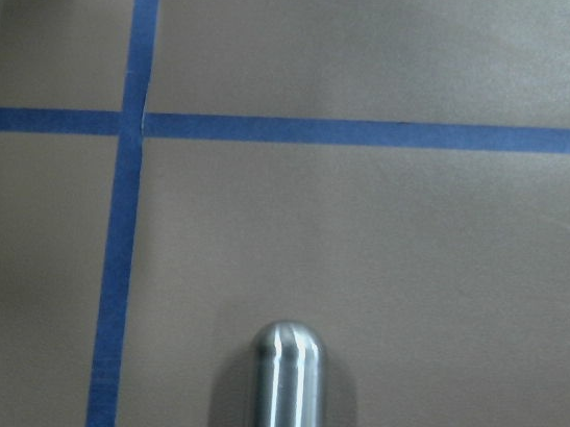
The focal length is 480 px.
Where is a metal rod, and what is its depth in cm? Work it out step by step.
Pixel: (288, 384)
Opposite edges: (254, 406), (323, 410)
Size in pixels = √((323 - 254)² + (410 - 406)²) = 69 px
True size ≈ 2.1 cm
Distance from the camera = focal length × true size / size in pixels = 480 × 2.1 / 69 = 14.6 cm
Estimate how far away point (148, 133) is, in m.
0.179
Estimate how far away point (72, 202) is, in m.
0.174
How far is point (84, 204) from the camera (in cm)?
17.4
